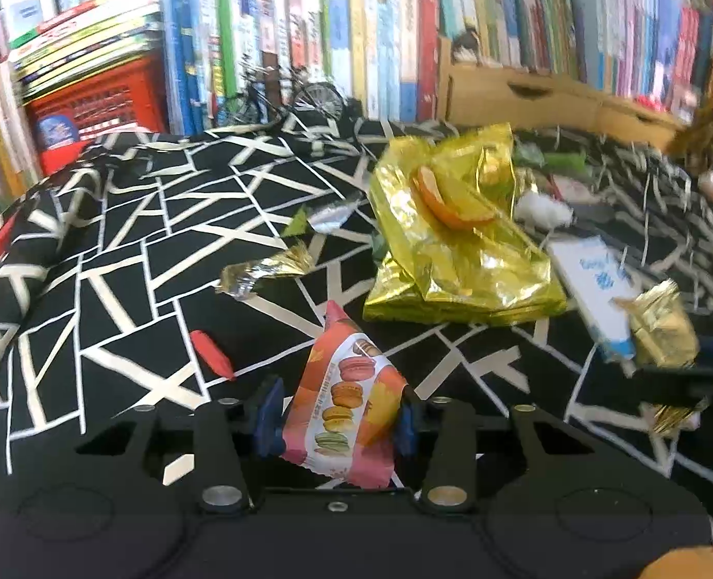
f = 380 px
point (505, 298) camera distance: 0.23 metres
point (338, 374) distance from lens: 0.13 metres
closer to viewer point (370, 429) vs point (423, 174): point (370, 429)
point-to-point distance point (613, 396)–point (423, 174): 0.19 metres
